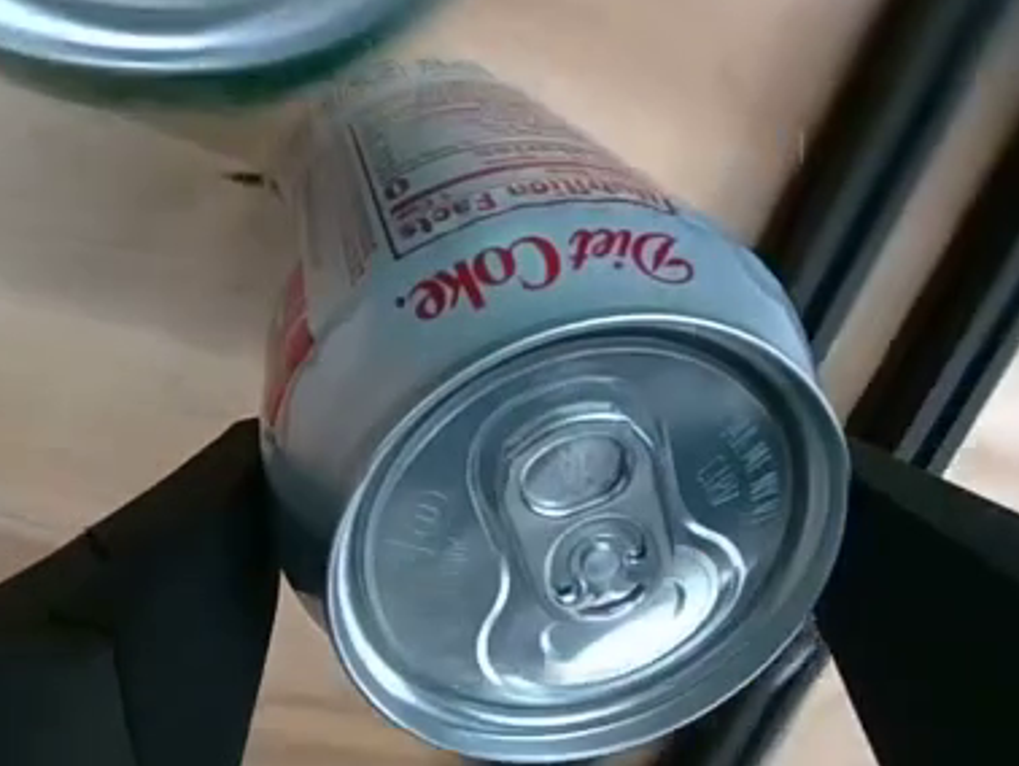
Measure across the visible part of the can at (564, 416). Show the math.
True size: about 5.8 cm
Opposite edges: (266, 396), (842, 436)
Size in pixels = sqrt((842 - 266)^2 + (436 - 396)^2) = 577 px
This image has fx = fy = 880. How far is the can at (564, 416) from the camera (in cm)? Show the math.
Distance = focal length * true size / size in pixels = 880 * 5.8 / 577 = 8.8 cm
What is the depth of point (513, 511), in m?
0.09
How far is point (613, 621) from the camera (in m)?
0.09
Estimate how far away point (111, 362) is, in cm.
19.3
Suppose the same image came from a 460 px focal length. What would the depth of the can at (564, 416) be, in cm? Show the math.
Distance = focal length * true size / size in pixels = 460 * 5.8 / 577 = 4.6 cm
